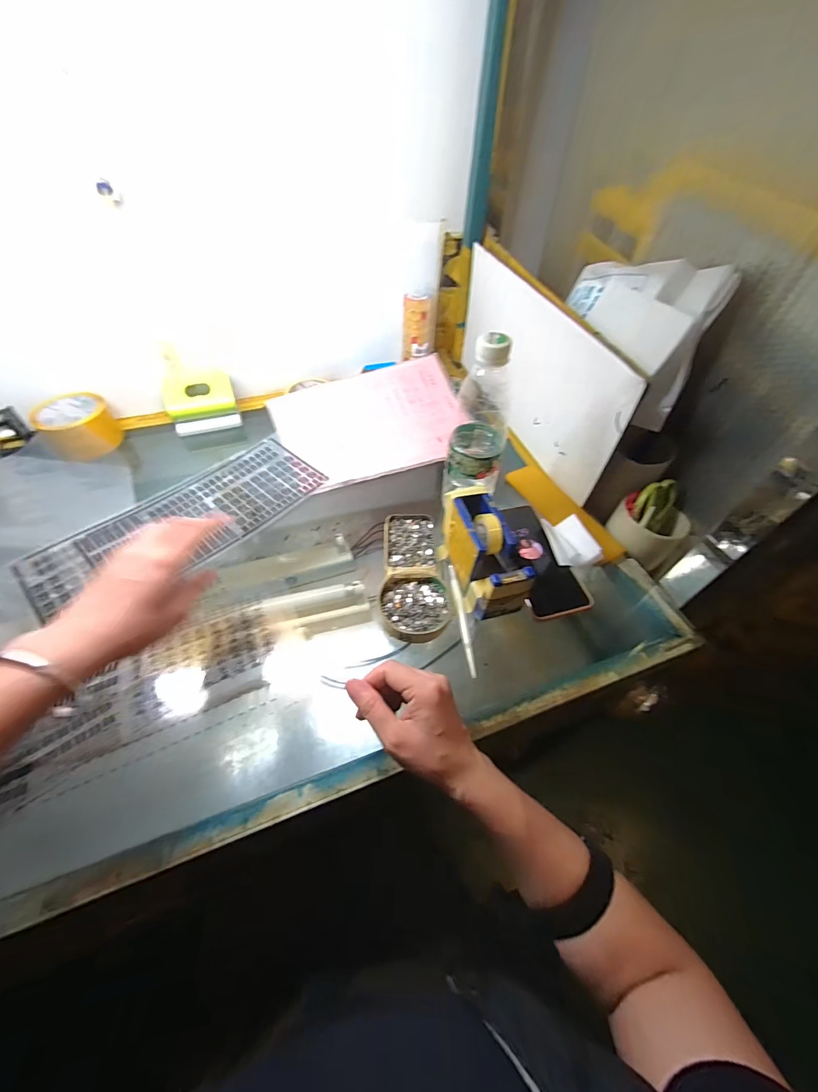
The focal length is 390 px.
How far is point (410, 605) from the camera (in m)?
0.411
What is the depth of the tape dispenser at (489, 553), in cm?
43.4
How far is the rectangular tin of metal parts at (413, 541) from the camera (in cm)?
47.5
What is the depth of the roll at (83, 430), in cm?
59.0
